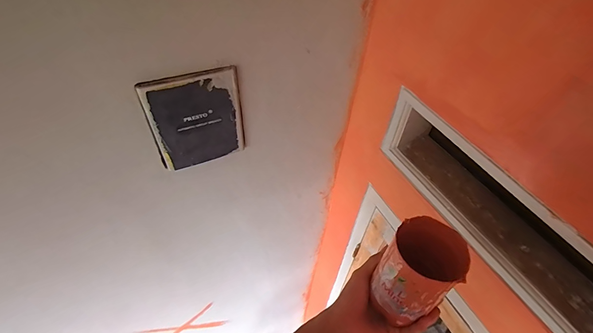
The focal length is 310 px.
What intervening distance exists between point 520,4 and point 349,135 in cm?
81.0

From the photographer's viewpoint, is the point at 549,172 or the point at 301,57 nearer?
the point at 549,172

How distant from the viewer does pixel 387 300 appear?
15.32 inches

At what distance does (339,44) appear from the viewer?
1.809 feet

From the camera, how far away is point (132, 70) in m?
0.416

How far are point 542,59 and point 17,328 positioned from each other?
119.6 centimetres

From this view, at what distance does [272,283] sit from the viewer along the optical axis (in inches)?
48.83

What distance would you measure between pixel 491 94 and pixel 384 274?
271 mm

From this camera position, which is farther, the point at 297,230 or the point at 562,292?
the point at 297,230

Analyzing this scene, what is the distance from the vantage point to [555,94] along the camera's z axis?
13.33 inches

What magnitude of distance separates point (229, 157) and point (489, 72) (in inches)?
17.80

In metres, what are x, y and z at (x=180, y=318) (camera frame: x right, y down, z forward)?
(-0.406, 0.533, 1.089)

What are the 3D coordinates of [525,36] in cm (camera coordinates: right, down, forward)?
(26.0, -14.8, 35.2)

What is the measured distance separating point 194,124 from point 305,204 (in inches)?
18.90

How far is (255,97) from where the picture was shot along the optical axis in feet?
1.819

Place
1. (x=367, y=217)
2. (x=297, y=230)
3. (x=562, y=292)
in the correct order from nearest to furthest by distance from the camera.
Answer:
(x=562, y=292) < (x=367, y=217) < (x=297, y=230)

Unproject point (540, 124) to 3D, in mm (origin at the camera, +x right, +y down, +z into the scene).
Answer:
(281, -48, 358)

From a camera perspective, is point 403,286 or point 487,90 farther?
point 487,90

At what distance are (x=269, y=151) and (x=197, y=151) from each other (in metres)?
0.155

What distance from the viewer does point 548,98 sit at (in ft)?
1.134

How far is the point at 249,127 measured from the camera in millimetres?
594

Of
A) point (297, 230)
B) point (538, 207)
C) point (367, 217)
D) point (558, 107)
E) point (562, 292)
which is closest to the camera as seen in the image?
point (558, 107)

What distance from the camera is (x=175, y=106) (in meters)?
0.485
